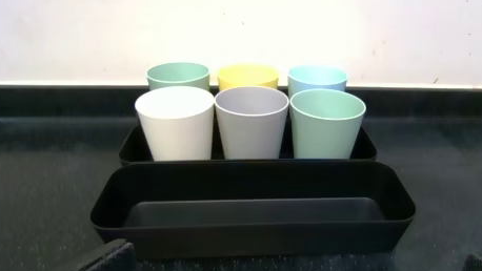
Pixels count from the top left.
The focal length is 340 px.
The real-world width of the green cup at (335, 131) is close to 2.6 in.
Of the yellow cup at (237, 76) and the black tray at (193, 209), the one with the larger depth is the yellow cup.
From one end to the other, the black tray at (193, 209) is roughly 10.3 in.
